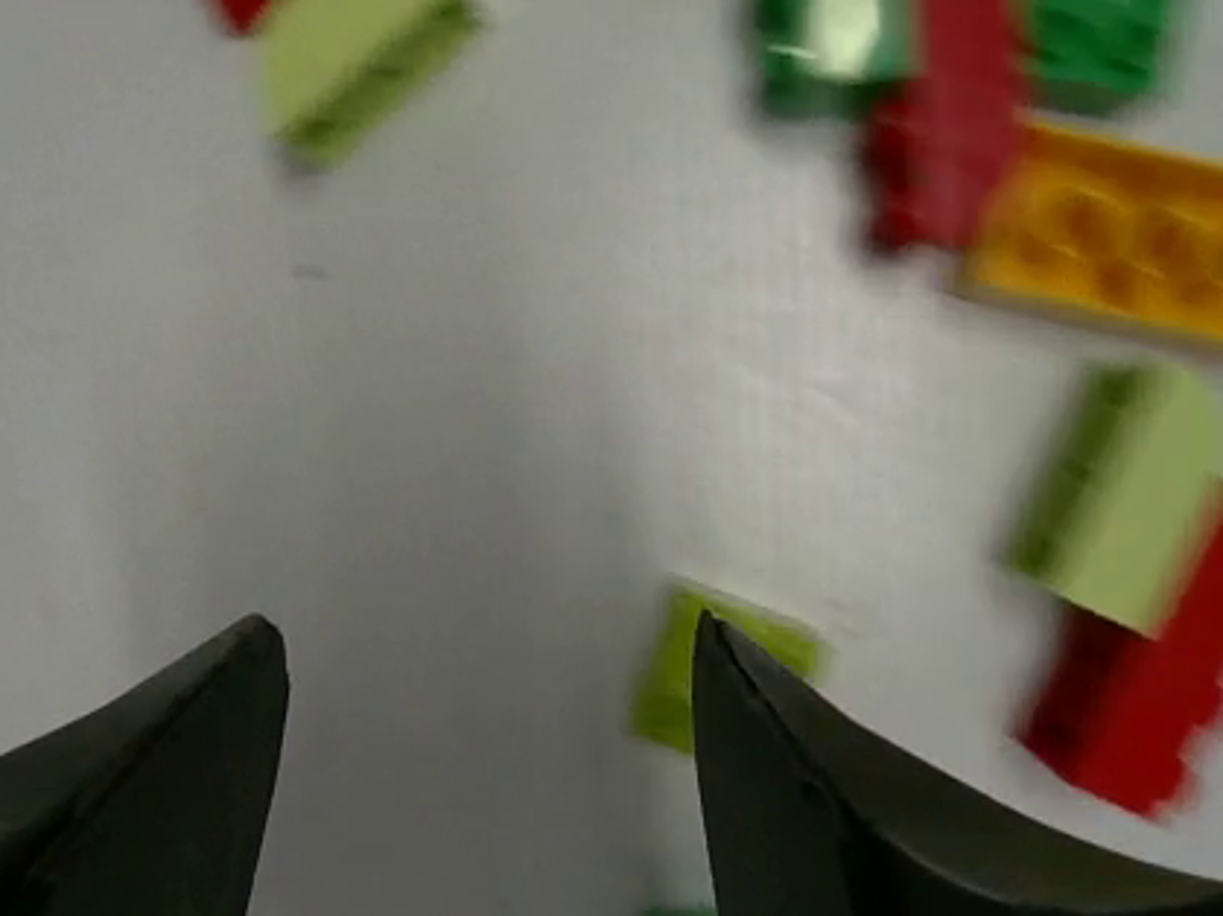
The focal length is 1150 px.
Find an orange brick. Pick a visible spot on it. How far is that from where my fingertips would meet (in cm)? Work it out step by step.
Where the fingertips would meet: pixel (486, 646), depth: about 14.9 cm
Orange brick: pixel (1122, 231), depth: about 21.8 cm
Forward = object depth - fingertip depth = 21.8 - 14.9 = 6.9 cm
Right of the fingertips: about 11.9 cm
Down from the fingertips: about -7.2 cm
Straight-line distance = sqrt(forward^2 + right^2 + down^2) = sqrt(6.9^2 + 11.9^2 + (-7.2)^2) = 15.5 cm
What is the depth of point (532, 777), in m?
0.255
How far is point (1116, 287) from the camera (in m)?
0.220
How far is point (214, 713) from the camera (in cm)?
11.7
